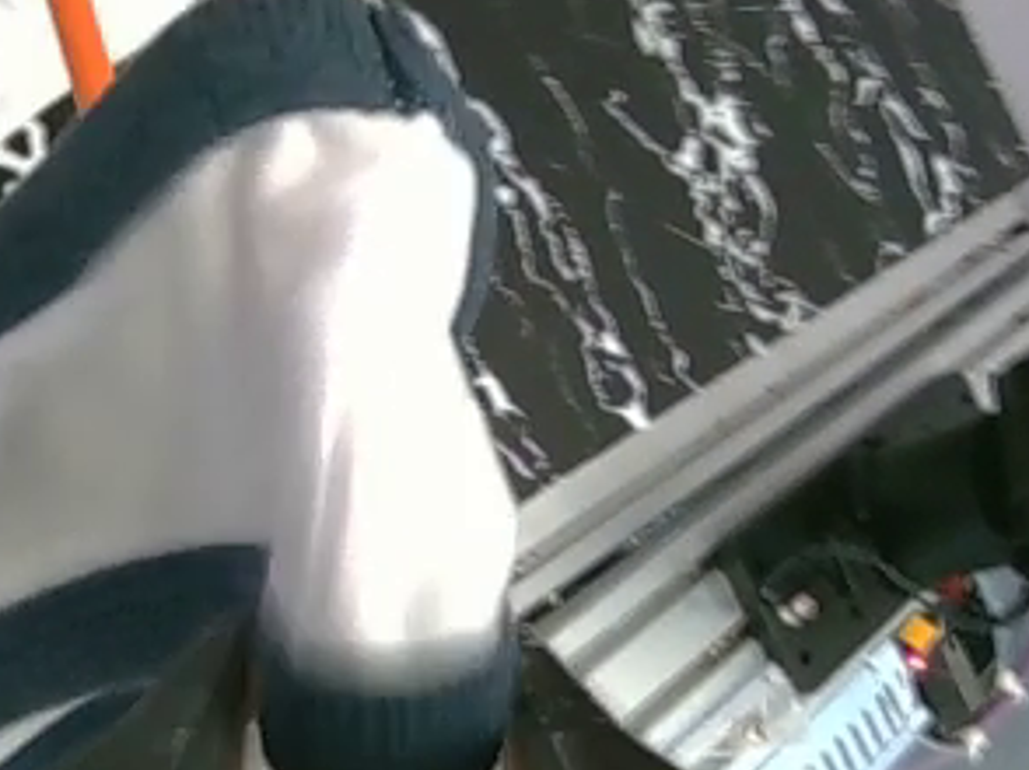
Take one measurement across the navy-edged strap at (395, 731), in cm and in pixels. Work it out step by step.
Real size ≈ 2.1 cm
Edge pixels: (264, 735), (505, 728)
Size in pixels = sqrt((505 - 264)^2 + (735 - 728)^2) = 241 px
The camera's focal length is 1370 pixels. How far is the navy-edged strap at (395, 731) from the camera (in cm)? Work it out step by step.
Distance = focal length * real size / size in pixels = 1370 * 2.1 / 241 = 11.9 cm
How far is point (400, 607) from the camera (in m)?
0.11
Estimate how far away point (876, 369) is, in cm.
62.2
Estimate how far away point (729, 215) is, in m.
0.59
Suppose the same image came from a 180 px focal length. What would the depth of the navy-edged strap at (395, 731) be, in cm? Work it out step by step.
Distance = focal length * real size / size in pixels = 180 * 2.1 / 241 = 1.6 cm
